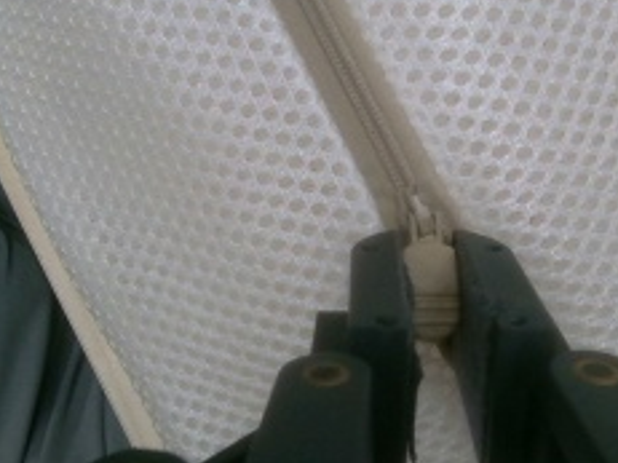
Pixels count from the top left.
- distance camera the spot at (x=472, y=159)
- Approximately 10.0 centimeters
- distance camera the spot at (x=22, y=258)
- Approximately 23.6 centimeters
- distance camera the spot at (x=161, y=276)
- Approximately 11.3 centimeters
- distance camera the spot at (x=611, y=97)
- Approximately 10.1 centimeters
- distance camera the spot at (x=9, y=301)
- Approximately 23.0 centimeters
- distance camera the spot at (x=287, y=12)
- Approximately 10.4 centimeters
